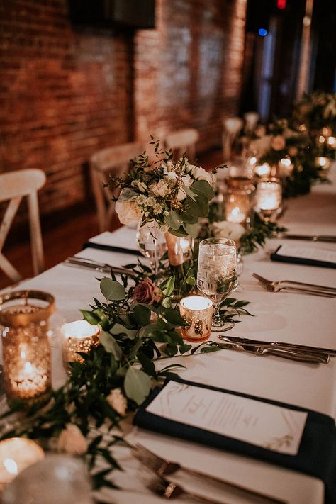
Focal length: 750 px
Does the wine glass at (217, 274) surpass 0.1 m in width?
no
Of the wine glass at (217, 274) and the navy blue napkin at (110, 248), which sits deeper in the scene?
the navy blue napkin
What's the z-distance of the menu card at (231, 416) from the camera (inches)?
approximately 39.5 in
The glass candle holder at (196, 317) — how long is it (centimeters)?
approximately 7.3 cm
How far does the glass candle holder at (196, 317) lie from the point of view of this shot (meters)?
approximately 1.175 m
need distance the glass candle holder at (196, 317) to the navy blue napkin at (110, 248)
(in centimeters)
approximately 49.8 cm
